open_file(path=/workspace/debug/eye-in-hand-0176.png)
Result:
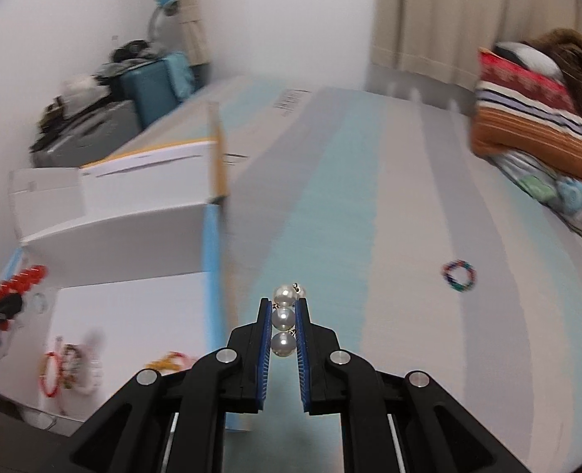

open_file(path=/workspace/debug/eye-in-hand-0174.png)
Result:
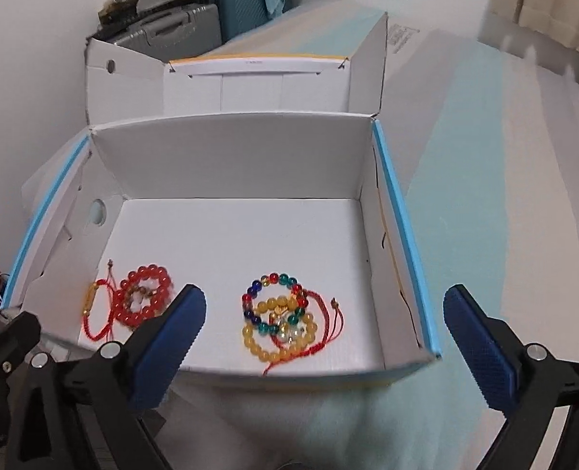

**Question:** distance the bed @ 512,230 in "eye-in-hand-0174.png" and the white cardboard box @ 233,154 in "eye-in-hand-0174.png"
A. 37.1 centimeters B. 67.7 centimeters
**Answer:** A

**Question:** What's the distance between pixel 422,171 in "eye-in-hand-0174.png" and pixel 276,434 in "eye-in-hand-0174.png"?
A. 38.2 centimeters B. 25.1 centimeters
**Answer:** A

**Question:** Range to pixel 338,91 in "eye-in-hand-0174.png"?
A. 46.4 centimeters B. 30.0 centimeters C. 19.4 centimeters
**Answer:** A

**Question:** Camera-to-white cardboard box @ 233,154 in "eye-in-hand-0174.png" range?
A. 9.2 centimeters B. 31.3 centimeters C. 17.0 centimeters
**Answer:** B

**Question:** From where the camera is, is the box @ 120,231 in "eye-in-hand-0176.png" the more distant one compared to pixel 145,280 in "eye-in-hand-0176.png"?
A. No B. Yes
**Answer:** A

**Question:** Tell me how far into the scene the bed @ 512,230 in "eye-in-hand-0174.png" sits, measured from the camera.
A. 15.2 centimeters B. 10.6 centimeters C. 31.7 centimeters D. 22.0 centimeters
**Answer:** C

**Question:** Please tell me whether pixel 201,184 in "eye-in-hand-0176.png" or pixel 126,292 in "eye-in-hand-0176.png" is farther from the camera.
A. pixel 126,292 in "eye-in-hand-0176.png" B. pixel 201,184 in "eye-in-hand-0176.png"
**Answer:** B

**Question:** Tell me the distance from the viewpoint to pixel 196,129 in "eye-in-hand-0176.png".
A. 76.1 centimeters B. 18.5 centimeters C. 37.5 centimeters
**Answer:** A

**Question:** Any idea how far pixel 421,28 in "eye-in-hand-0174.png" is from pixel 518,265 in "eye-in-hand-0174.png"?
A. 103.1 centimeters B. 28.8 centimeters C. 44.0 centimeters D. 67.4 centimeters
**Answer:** A

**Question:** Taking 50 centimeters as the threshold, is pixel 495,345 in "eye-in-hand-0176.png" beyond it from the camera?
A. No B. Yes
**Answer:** A

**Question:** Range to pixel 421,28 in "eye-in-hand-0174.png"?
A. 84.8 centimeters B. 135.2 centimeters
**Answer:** A

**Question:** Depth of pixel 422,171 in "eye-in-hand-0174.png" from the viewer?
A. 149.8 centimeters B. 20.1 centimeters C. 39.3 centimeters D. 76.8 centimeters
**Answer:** C

